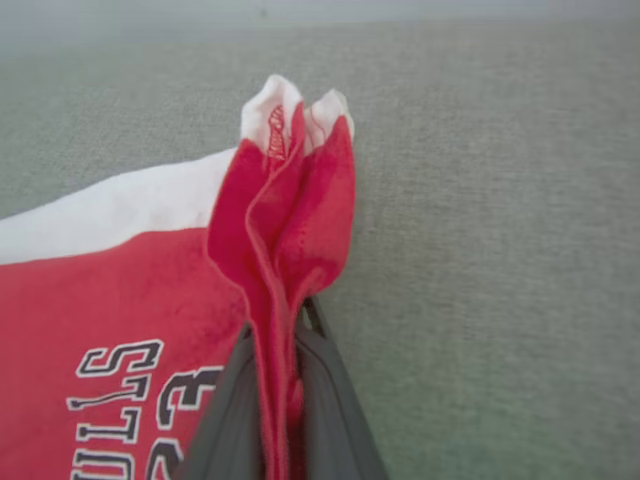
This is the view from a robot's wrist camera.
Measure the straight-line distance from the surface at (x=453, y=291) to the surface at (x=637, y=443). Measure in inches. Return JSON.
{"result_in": 2.3}
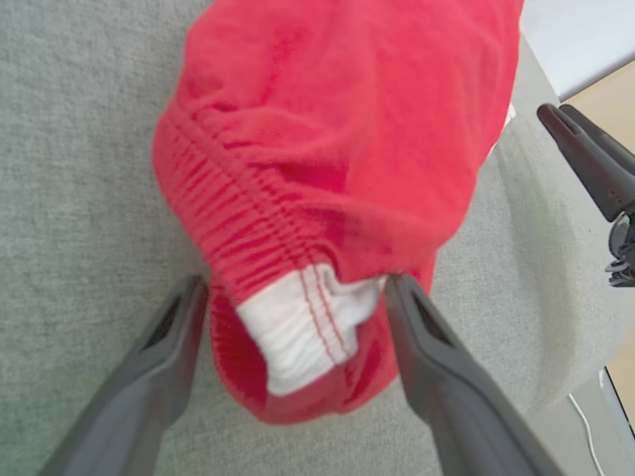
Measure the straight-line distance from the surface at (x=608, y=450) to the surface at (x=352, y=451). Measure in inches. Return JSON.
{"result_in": 52.4}
